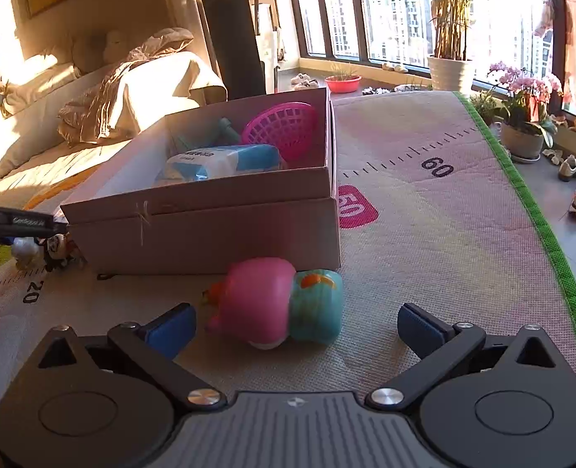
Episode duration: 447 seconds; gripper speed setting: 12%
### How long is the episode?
447 seconds

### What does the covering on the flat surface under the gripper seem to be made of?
It seems to be made of woven fabric.

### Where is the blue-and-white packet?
In the open box

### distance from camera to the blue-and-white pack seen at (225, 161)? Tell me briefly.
Looks like 22.6 centimetres.

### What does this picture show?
A robot gripper is near a small two-coloured object on a grey surface, with an open box of items behind it and potted plants in the background.

